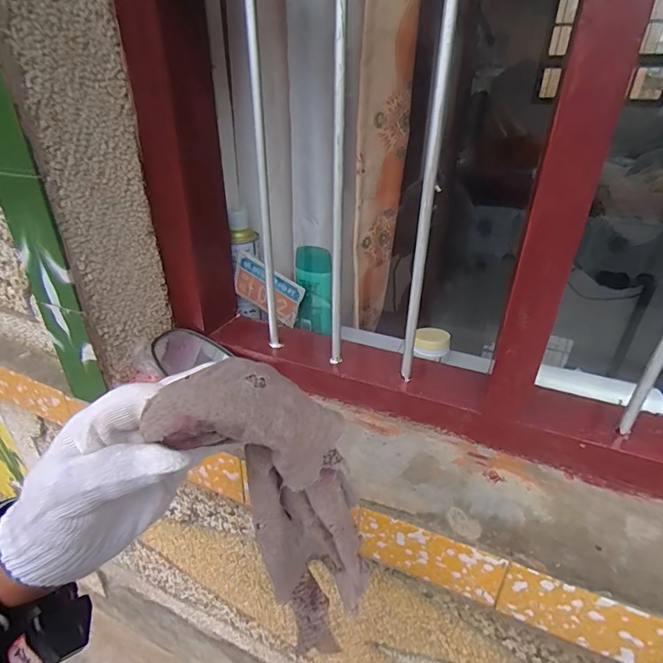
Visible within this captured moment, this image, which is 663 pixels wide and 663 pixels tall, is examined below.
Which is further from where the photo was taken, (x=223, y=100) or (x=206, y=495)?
(x=206, y=495)

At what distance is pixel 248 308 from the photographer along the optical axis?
73.8cm

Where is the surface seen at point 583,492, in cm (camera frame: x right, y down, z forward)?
(27.4, 17.6, 46.5)

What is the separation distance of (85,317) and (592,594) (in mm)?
605

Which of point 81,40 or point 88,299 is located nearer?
point 81,40

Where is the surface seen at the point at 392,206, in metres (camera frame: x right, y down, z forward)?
(0.105, -0.216, 0.741)

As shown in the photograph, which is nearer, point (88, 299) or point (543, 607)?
point (543, 607)

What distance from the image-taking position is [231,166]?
0.65m

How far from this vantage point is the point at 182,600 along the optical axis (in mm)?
965

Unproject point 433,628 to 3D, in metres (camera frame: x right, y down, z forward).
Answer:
(0.144, 0.421, 0.604)

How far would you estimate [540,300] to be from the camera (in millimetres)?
420

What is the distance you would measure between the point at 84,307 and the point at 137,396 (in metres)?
0.33

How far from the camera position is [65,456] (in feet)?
0.79

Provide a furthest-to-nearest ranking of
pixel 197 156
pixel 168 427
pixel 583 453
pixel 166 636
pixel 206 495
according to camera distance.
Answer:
pixel 166 636 > pixel 206 495 > pixel 197 156 > pixel 583 453 > pixel 168 427

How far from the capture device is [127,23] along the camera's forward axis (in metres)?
0.48

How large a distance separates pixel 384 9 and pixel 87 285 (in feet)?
1.76

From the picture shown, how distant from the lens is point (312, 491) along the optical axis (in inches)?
12.06

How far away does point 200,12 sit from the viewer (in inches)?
19.11

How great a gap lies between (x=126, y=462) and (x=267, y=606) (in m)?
0.70

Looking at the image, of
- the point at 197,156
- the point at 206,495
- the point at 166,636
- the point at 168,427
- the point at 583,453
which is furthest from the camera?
the point at 166,636

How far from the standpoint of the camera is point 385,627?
650mm

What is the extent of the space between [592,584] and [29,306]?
799 mm

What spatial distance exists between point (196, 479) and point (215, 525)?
0.703 feet
